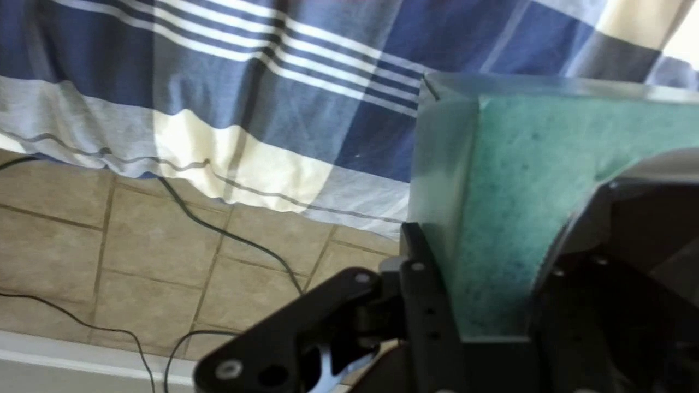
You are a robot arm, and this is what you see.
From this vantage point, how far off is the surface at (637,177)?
9.5cm
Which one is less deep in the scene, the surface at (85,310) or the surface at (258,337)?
the surface at (258,337)
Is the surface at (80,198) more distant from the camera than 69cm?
yes
